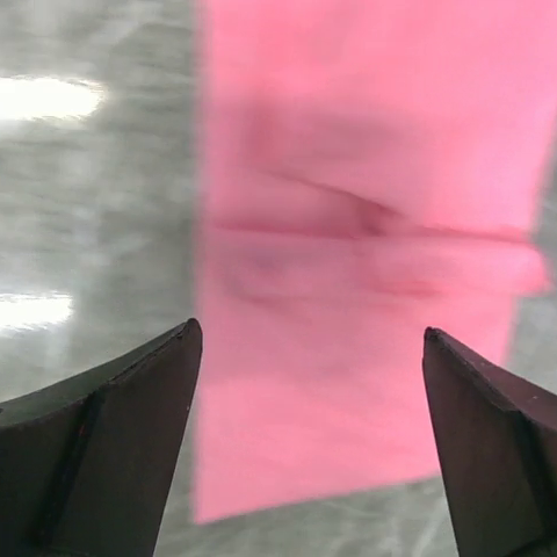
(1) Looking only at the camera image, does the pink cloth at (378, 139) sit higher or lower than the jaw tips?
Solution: In the camera image, the pink cloth at (378, 139) appears higher than the jaw tips.
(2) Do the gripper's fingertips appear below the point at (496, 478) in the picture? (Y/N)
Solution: N.
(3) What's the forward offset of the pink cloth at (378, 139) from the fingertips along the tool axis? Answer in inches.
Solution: Roughly 5.1 in ahead of the tips.
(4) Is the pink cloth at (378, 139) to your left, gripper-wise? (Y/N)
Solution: N.
